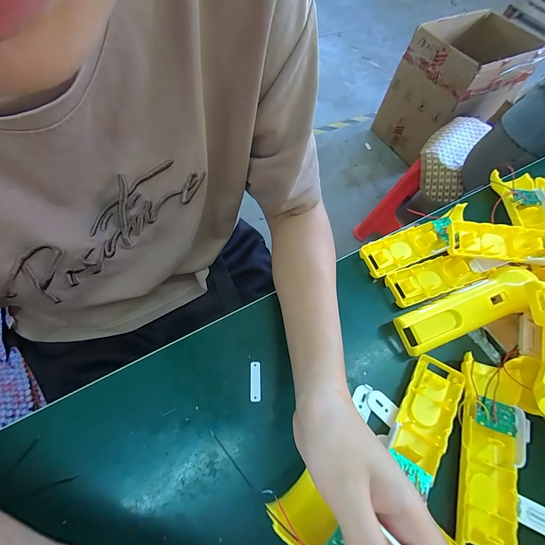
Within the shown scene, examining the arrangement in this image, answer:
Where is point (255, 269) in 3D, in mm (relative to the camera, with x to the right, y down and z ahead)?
(-28, -5, 456)

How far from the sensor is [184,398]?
0.283 meters

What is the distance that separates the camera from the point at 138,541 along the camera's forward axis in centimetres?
23.5

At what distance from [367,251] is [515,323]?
0.183 metres

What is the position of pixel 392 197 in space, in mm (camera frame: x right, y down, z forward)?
(434, -273, 1058)

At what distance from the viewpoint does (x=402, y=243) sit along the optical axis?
377 millimetres

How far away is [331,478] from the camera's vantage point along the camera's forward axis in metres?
0.172

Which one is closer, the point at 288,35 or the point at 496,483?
the point at 288,35

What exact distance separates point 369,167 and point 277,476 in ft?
5.184

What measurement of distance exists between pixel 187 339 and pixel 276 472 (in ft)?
0.481

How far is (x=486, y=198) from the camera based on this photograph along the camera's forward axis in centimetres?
45.3

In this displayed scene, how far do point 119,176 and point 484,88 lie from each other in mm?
1534

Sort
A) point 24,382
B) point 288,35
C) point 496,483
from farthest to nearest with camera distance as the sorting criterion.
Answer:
point 24,382 → point 496,483 → point 288,35

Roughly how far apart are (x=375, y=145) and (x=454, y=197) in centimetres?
90.9

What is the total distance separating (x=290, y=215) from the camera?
338 millimetres

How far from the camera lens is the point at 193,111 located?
20.9 cm

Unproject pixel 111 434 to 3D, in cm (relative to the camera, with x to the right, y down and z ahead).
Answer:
(-14.8, 14.7, 26.7)

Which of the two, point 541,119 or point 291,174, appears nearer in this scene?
point 291,174

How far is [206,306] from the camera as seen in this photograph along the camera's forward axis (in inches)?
16.19

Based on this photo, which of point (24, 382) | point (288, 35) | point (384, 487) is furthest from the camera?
point (24, 382)

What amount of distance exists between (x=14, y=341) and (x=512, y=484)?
23.20 inches

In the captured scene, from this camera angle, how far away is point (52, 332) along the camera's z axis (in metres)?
0.373

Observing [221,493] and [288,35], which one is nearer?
[288,35]
